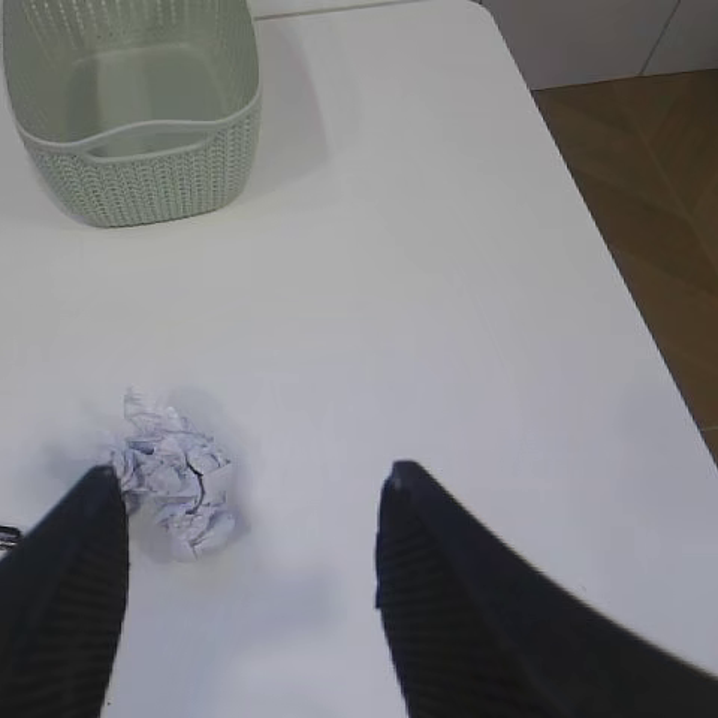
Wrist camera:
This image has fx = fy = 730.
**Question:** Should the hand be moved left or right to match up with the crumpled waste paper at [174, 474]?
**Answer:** left

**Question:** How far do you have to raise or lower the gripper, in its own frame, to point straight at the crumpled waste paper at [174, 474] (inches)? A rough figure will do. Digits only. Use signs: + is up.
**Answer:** -6

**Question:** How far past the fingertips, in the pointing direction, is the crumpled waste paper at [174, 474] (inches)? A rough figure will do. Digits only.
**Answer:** 8

